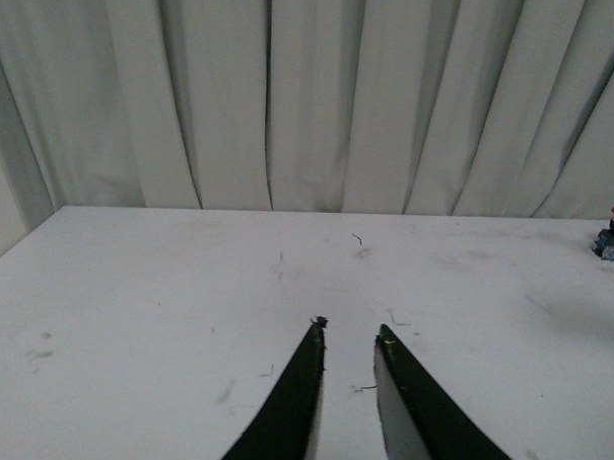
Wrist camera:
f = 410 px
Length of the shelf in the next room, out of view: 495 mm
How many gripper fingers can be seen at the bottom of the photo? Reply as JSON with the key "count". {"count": 2}
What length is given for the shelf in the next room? The shelf in the next room is given as 495 mm long.
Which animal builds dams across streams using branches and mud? The beaver
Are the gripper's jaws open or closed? The gripper is open, with a gap between its two fingers.
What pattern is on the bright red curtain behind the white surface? The curtain is plain pale grey, not red.
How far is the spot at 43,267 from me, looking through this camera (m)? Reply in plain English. The spot at 43,267 has a depth from the camera of 0.551 m.
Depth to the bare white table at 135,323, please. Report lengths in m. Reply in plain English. The distance from the camera to the bare white table at 135,323 is 0.462 m.
